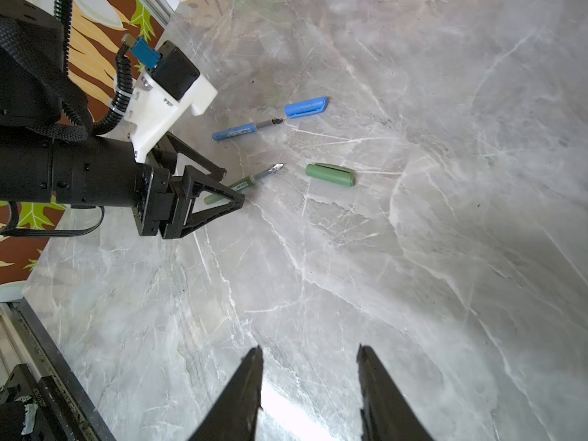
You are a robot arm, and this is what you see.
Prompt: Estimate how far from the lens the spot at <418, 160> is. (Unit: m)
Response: Roughly 0.238 m.

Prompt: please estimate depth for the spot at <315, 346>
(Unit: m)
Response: Roughly 0.230 m.

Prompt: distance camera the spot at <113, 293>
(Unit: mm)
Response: Roughly 391 mm.

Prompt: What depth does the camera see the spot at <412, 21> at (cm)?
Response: Roughly 29.2 cm.

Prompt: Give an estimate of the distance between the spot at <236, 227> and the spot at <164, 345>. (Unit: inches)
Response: Roughly 6.4 in.

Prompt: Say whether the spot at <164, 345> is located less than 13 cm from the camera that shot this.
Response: No.

